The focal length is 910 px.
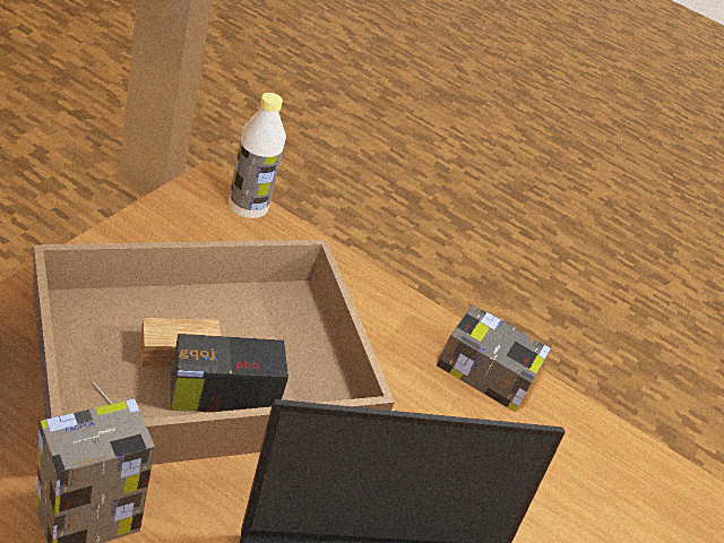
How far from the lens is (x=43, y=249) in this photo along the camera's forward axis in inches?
45.51

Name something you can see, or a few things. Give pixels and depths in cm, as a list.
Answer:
- bottle (258, 160): 135.1 cm
- box (93, 474): 87.1 cm

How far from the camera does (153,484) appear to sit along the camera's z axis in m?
1.035

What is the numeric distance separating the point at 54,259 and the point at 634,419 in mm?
1825

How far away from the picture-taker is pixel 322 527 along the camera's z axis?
3.329 ft

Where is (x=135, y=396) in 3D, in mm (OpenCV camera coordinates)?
(-278, 153, 1115)

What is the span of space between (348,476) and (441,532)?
0.150 m

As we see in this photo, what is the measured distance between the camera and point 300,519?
1003 mm

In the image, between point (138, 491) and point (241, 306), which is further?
point (241, 306)

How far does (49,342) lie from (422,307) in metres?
0.559

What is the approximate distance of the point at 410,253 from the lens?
110.26 inches

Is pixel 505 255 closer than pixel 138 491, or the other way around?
pixel 138 491

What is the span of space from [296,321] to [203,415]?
0.922 feet

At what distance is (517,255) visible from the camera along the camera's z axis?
293.9 centimetres

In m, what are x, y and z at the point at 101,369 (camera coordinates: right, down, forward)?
(-0.325, 0.122, 1.132)

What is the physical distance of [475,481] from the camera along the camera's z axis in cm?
100.4

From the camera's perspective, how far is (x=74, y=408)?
1079mm

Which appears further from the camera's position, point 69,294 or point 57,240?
point 57,240
